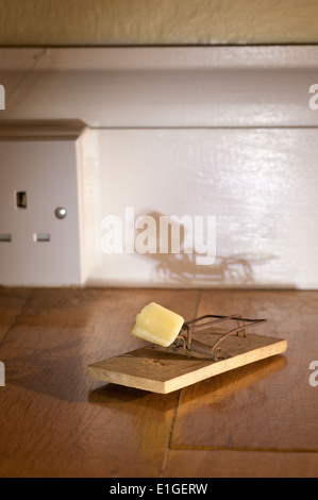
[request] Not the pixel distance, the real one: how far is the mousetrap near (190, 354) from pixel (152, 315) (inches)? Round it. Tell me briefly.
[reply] Just about 1 inch.
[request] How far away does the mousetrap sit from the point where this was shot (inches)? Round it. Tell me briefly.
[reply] Somewhere near 20 inches.
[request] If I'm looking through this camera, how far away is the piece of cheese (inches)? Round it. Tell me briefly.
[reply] 21 inches from the camera.
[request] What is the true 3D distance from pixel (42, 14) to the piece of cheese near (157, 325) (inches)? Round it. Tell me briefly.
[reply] About 10 inches, straight-line.
